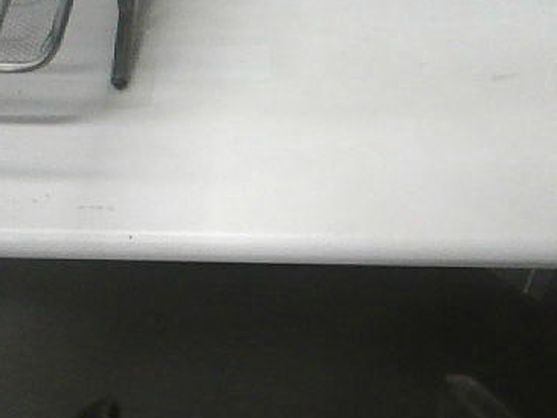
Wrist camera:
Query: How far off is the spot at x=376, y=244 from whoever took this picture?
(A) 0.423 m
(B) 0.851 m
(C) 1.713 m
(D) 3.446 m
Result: (A)
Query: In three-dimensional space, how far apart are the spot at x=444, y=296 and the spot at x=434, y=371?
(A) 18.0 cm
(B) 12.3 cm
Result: (B)
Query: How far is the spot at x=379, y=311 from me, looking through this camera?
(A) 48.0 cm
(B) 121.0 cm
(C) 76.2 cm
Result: (B)
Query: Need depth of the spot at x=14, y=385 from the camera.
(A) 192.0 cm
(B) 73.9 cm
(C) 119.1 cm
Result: (C)
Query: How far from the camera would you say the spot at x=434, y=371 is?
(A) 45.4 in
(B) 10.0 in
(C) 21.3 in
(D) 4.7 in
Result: (A)
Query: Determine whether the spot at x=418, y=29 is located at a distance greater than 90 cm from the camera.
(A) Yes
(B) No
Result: (B)
